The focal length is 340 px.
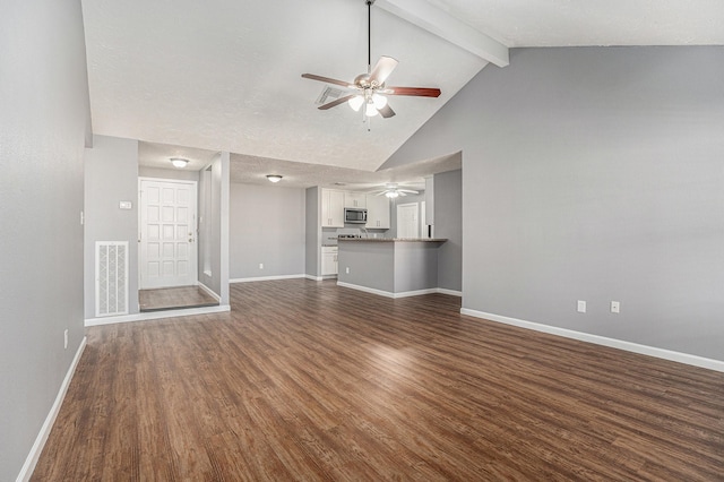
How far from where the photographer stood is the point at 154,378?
2.85 metres

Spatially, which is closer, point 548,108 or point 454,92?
point 548,108

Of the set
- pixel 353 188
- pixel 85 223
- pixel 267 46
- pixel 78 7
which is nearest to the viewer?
pixel 78 7

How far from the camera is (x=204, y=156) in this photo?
597 centimetres

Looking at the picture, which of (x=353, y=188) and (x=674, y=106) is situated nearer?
(x=674, y=106)

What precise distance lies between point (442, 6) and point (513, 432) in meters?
3.89

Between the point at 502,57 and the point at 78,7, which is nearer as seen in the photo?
the point at 78,7

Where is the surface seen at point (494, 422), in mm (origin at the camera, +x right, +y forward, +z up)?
(841, 2141, -1149)

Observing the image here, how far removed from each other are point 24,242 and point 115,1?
2.61m

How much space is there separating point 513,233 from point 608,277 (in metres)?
1.18

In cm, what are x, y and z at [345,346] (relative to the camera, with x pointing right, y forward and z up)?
(-18, 362, -113)

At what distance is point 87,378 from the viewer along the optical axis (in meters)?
2.85

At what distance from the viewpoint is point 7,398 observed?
138cm

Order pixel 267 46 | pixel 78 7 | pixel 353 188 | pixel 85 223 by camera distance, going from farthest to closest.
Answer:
1. pixel 353 188
2. pixel 85 223
3. pixel 267 46
4. pixel 78 7

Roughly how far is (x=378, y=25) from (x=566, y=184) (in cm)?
281

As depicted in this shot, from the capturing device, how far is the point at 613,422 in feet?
7.02

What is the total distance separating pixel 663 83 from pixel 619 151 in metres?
0.68

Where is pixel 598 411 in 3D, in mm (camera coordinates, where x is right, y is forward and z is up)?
(1595, 2275, -1145)

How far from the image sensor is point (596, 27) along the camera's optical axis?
325 cm

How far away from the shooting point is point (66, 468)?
1.72 m

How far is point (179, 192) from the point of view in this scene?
24.2 ft

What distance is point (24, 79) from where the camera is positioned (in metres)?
1.52

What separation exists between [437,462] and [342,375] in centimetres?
126
